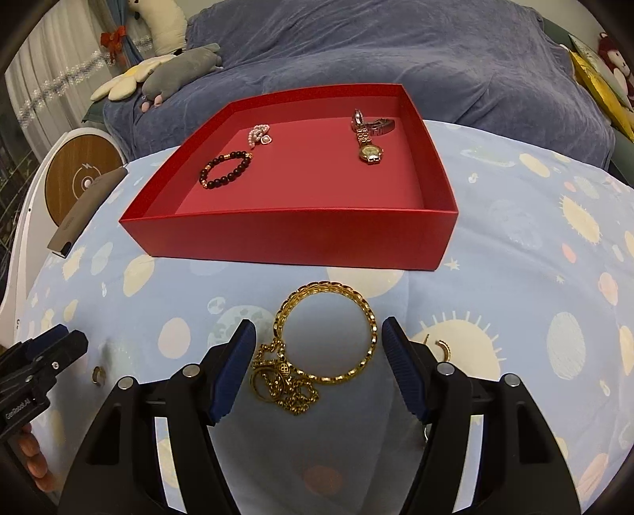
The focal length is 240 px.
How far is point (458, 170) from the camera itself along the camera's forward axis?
0.189m

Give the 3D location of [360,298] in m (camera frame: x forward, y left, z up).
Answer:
(0.137, -0.025, -0.024)

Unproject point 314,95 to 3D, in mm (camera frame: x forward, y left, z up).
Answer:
(266, 3, 209)

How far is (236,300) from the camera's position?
0.151m

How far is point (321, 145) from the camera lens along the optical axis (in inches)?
9.74

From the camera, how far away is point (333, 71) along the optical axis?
1.815ft

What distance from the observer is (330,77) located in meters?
0.562

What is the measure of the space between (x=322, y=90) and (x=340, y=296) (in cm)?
26.3

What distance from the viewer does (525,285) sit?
119mm

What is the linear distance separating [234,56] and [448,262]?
4.449 feet

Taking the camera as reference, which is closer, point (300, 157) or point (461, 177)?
point (461, 177)

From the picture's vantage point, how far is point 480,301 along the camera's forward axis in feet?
0.401

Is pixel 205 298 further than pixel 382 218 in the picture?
Yes

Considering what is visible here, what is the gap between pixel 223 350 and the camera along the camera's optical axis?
0.290 ft

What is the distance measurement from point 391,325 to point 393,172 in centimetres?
14.7

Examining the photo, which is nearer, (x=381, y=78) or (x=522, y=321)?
(x=522, y=321)

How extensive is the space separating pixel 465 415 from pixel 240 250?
14.8cm
